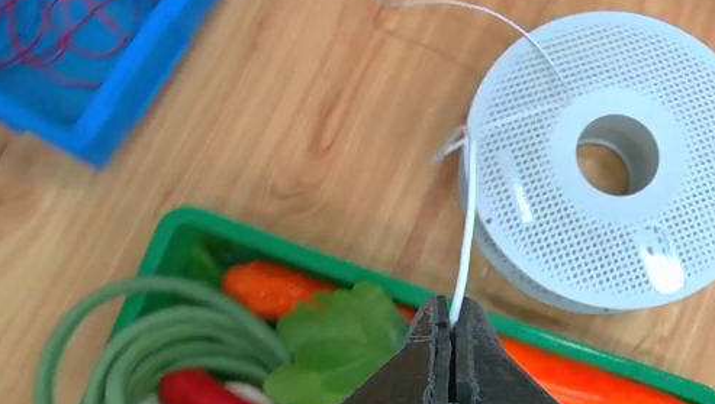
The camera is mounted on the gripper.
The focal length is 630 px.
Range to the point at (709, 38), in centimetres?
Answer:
Estimated at 46.5 cm.
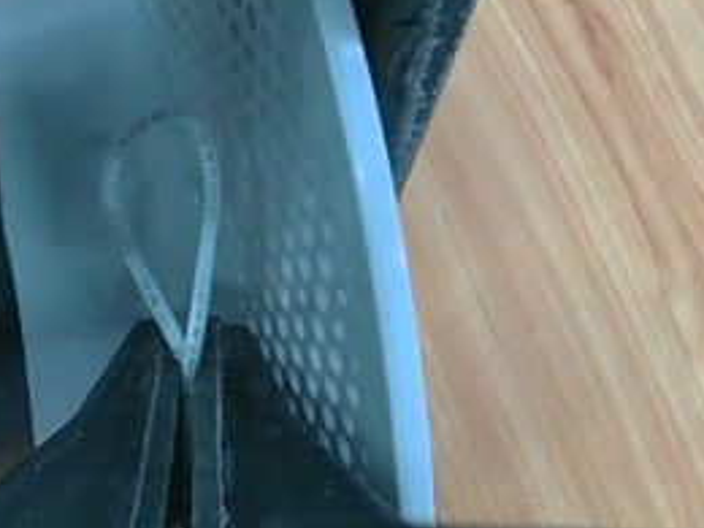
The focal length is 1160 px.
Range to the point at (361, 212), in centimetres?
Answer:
Estimated at 9.5 cm.
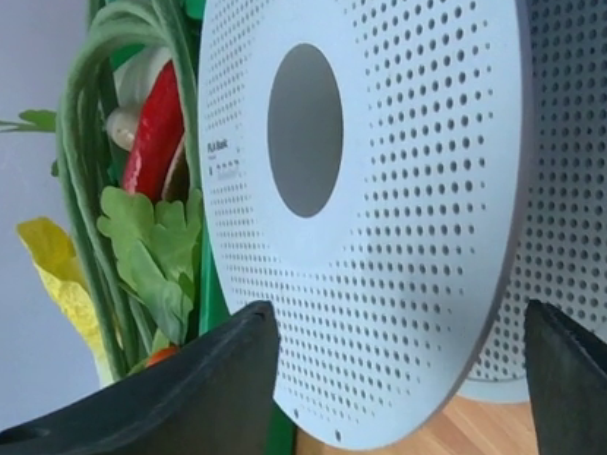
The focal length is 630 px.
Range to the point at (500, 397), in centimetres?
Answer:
Estimated at 21.5 cm.
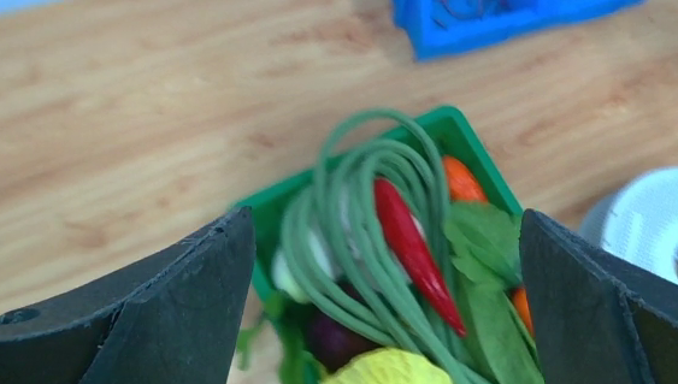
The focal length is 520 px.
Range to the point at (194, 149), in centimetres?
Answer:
Estimated at 54.7 cm.
